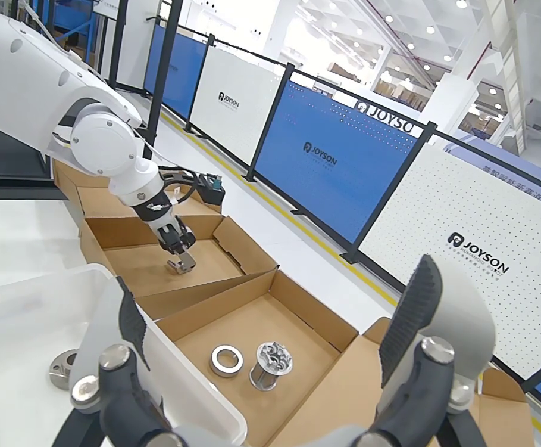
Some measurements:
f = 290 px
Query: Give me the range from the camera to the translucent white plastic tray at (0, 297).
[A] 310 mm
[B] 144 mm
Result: [A]
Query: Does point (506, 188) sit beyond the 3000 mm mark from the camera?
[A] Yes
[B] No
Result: [B]
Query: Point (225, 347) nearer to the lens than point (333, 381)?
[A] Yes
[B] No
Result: [B]
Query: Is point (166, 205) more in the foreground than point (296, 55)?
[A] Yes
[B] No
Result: [A]
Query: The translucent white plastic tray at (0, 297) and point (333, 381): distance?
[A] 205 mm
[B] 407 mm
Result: [B]
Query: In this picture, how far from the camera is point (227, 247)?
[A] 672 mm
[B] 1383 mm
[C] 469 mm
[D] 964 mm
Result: [A]
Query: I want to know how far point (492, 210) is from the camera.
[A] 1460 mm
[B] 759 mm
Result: [A]
